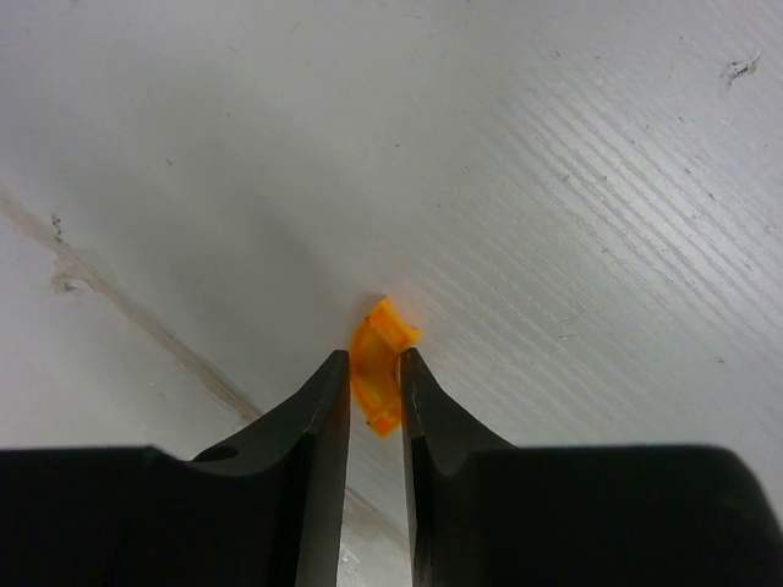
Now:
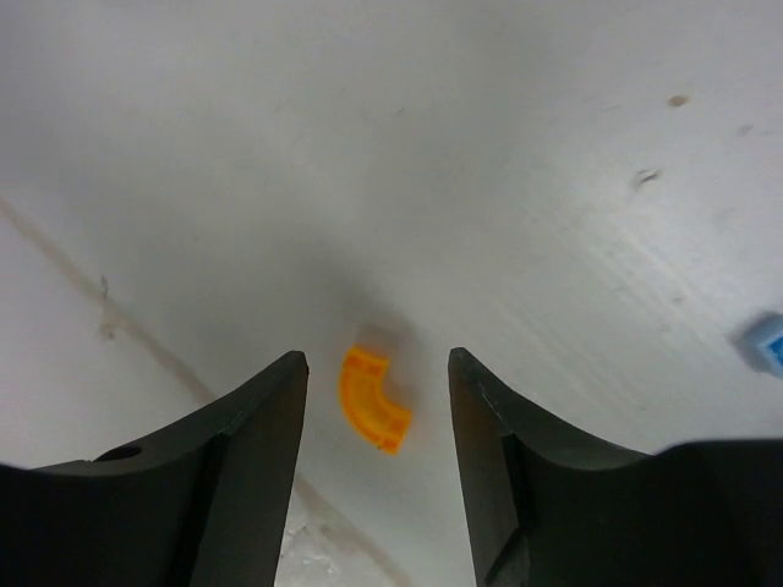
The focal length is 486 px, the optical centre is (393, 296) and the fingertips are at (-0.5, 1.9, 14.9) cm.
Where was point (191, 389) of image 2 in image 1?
[167, 348]
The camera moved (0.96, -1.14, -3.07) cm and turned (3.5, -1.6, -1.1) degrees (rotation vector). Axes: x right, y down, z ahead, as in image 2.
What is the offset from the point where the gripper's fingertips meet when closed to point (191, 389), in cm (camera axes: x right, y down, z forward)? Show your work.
Same point in image 1: (167, 348)
Lens distortion: small
Without the rotation = (167, 348) rotated by (-3.5, 1.6, 1.1) degrees = (180, 373)
Shift in y = 373 - 389 = -16 px
Pixels from centre = 373 - 296 = 77 px
Depth = (focal length * move down - pixels from centre * move ahead) / shift = (486 * (-1.14) - 77 * (-3.07)) / (-16) = (-554.04 - (-236.39)) / (-16) = -317.65 / (-16) = 19.9 cm
Right of the camera = (x - centre x) * depth / focal length = (191 - 393) * 19.9 / 486 = -8.3 cm
Down from the camera = (y - centre y) * depth / focal length = (389 - 296) * 19.9 / 486 = 3.8 cm
Offset = (right, down, depth) - fingertips = (-8.3, 3.8, 19.9) - (-0.5, 1.9, 14.9) = (-7.8, 1.9, 5.0) cm
Is that point where the fingertips would close? no
